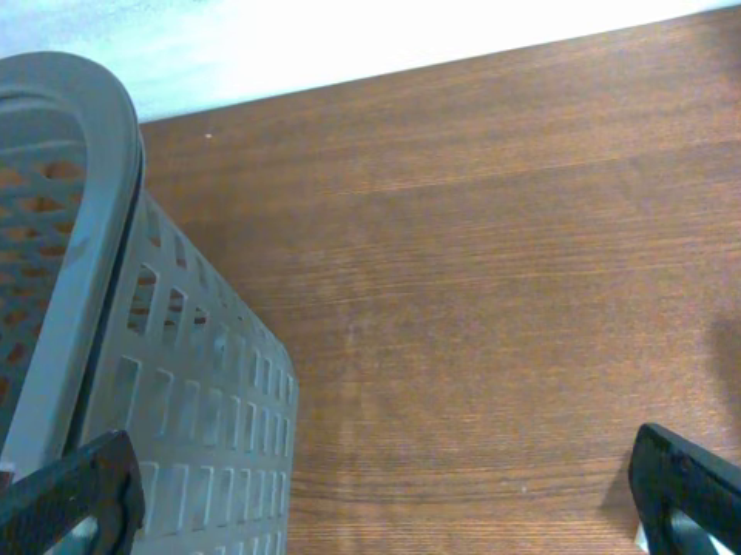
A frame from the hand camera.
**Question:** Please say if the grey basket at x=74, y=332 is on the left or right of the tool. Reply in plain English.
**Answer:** I'd say left.

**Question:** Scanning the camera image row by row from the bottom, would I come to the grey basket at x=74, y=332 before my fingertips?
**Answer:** No.

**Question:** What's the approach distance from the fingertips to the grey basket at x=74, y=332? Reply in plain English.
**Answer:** 4.9 centimeters or so.

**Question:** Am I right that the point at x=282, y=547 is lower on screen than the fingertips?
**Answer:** Yes.

